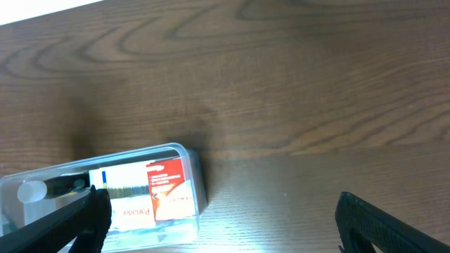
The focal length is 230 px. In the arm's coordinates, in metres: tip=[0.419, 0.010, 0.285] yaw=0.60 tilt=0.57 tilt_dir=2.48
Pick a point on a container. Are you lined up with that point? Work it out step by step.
Container: at (171, 229)
Where the gripper would land: (256, 165)
Offset right in the picture ≈ -0.128 m
Offset up in the picture ≈ -0.097 m
Picture right, in the arm's axes = (cos(yaw), sin(yaw)) = (cos(0.60), sin(0.60)) = (0.825, 0.565)
Picture up, in the arm's axes = (-sin(yaw), cos(yaw)) = (-0.565, 0.825)
Move = offset right * picture right + offset up * picture up = -0.128 * (0.825, 0.565) + (-0.097) * (-0.565, 0.825) = (-0.051, -0.152) m
Target = tip + move = (0.419, 0.010) + (-0.051, -0.152) = (0.368, -0.142) m
Distance to move = sqrt((-0.051)^2 + (-0.152)^2) = 0.160 m
Lined up (within 0.02 m)? 0.160 >= 0.02, so no
